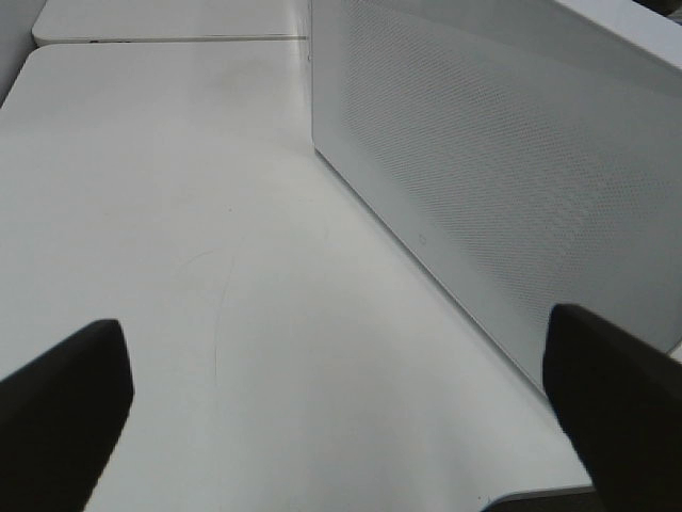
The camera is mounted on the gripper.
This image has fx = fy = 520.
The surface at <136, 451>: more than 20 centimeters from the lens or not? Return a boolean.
true

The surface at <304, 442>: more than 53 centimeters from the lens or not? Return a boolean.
false

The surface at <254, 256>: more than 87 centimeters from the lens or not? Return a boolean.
false

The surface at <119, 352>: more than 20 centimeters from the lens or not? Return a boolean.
false

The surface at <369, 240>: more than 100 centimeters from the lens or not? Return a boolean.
false

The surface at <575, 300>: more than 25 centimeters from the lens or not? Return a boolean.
true

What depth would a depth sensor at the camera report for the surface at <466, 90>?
approximately 32.7 centimeters

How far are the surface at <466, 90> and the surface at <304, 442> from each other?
approximately 25.5 centimeters

